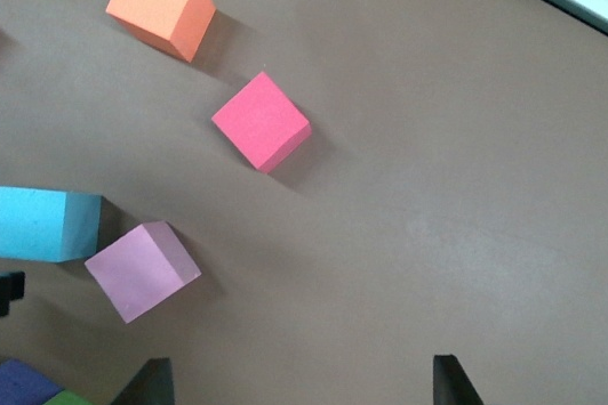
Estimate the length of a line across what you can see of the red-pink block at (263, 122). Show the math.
Physical span ≈ 6.1 cm
Opposite edges: (236, 147), (290, 99)
Apparent span = √((290 - 236)² + (147 - 99)²) = 72 px
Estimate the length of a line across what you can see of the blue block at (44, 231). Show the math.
Physical span ≈ 5.9 cm
Opposite edges: (42, 261), (48, 190)
Apparent span = √((48 - 42)² + (261 - 190)²) = 71 px
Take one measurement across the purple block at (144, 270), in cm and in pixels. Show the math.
Physical span ≈ 6.3 cm
Opposite edges: (122, 238), (164, 299)
Apparent span = √((164 - 122)² + (299 - 238)²) = 74 px
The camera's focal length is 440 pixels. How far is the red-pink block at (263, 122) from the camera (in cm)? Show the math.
Distance = focal length × physical span / apparent span = 440 × 6.1 / 72 = 37.3 cm
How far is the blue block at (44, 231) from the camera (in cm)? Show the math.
Distance = focal length × physical span / apparent span = 440 × 5.9 / 71 = 36.6 cm
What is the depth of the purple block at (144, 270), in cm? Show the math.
Distance = focal length × physical span / apparent span = 440 × 6.3 / 74 = 37.5 cm
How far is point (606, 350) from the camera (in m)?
0.438
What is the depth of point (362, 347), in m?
0.432
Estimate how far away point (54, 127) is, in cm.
42.9
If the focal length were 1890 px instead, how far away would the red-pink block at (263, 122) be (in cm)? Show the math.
Distance = focal length × physical span / apparent span = 1890 × 6.1 / 72 = 160.1 cm
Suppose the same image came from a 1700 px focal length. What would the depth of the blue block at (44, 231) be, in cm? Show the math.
Distance = focal length × physical span / apparent span = 1700 × 5.9 / 71 = 141.3 cm
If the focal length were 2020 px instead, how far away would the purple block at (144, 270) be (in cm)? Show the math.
Distance = focal length × physical span / apparent span = 2020 × 6.3 / 74 = 172.0 cm
